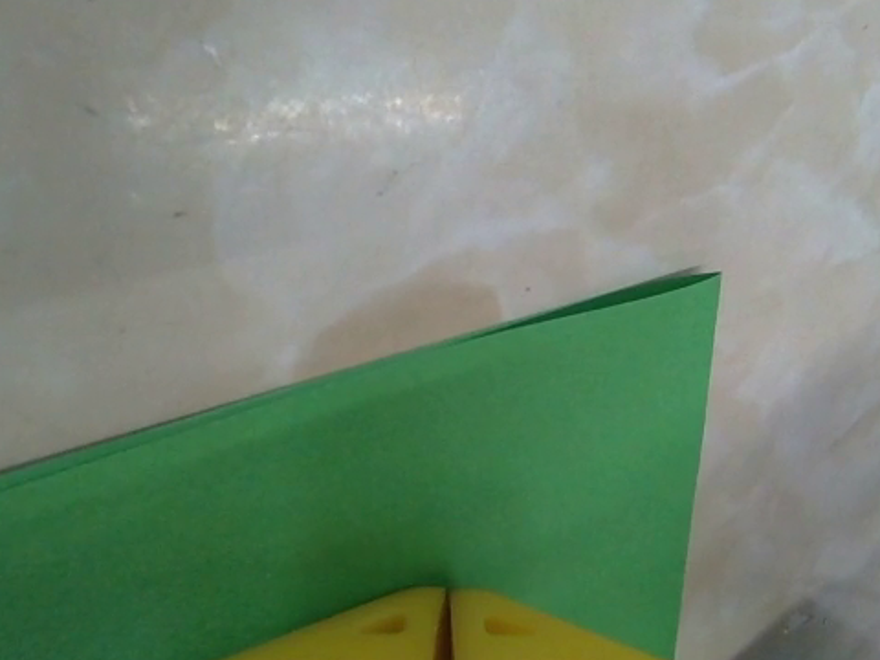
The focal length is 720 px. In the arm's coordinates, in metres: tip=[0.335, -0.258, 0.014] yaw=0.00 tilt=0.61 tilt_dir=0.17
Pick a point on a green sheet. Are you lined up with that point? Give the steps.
Green sheet: at (516, 459)
Spot straight below the gripper: (443, 623)
Gap right in the picture ≈ 0.009 m
Gap up in the picture ≈ 0.022 m
Picture right, in the arm's axes = (cos(yaw), sin(yaw)) = (cos(0.00), sin(0.00)) = (1.000, 0.000)
Picture up, in the arm's axes = (-sin(yaw), cos(yaw)) = (0.000, 1.000)
Move = gap right × picture right + gap up × picture up = 0.009 × (1.000, 0.000) + 0.022 × (0.000, 1.000) = (0.009, 0.022) m
New position = tip + move = (0.335, -0.258) + (0.009, 0.022) = (0.344, -0.236) m
Distance to move = √(0.009² + 0.022²) = 0.024 m
Lined up (within 0.02 m)? 0.024 ≥ 0.02, so no
